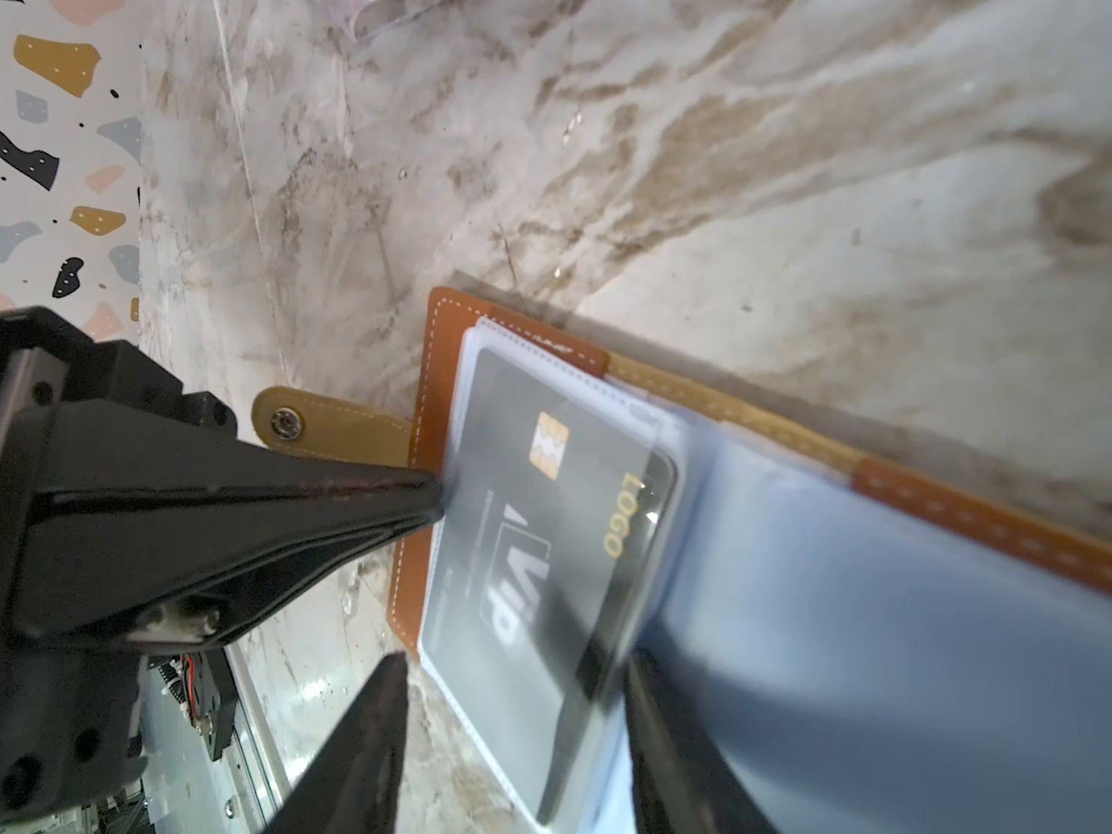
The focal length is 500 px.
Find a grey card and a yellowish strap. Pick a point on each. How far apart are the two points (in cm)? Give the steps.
Grey card: at (558, 490), depth: about 9.9 cm
Yellowish strap: at (345, 431), depth: about 13.8 cm
Gap across the image: about 5.6 cm
Depth gap = 13.8 - 9.9 = 3.9 cm
Straight-line distance = sqrt(gap across the image^2 + depth gap^2) = sqrt(5.6^2 + 3.9^2) = 6.8 cm
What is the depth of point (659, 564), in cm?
8.5
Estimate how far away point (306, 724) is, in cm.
23.1
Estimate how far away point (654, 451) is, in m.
0.084
